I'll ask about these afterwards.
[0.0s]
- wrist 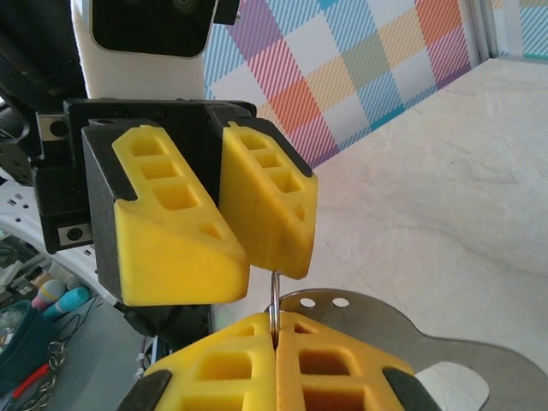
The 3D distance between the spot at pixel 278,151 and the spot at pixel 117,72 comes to 6.9 cm.
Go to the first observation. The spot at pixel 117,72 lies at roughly 12.9 cm from the camera.
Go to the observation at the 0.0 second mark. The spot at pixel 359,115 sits 75.3 cm from the camera.
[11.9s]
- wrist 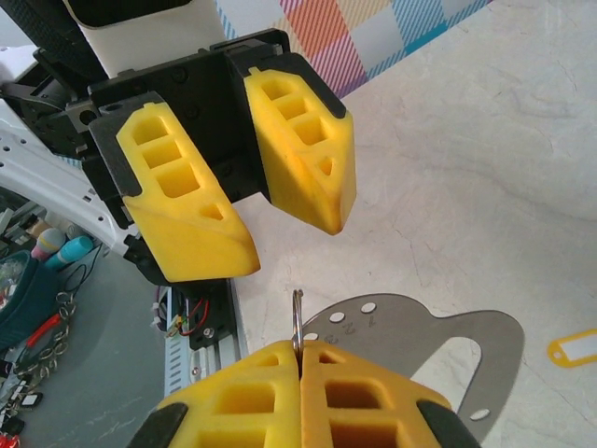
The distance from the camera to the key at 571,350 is 28.9 cm.
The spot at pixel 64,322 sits 68.3 cm from the camera.
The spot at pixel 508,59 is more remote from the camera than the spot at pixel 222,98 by 37.4 cm.
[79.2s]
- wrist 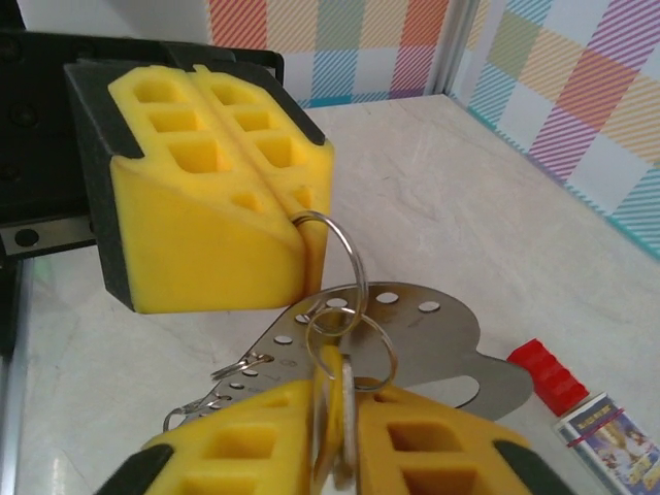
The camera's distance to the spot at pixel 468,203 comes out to 56.5 cm.
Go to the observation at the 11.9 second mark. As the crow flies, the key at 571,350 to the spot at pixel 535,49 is 42.8 cm.
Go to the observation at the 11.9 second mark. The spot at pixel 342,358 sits 7.9 cm from the camera.
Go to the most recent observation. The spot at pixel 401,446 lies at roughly 7.3 cm from the camera.
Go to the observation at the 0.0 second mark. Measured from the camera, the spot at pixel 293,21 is 63.4 cm away.
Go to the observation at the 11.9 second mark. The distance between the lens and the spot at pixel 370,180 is 51.5 cm.
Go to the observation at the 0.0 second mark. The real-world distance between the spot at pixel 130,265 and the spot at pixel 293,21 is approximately 66.2 cm.
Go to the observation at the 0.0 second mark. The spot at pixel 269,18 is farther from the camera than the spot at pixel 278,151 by 49.1 cm.
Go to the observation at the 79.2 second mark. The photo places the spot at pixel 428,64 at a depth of 82.3 cm.
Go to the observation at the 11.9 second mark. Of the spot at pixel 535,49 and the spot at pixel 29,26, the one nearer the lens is the spot at pixel 29,26.
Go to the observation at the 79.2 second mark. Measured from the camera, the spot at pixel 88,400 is 32.9 cm away.
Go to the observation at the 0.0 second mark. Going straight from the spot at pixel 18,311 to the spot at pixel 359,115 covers 86.2 cm.
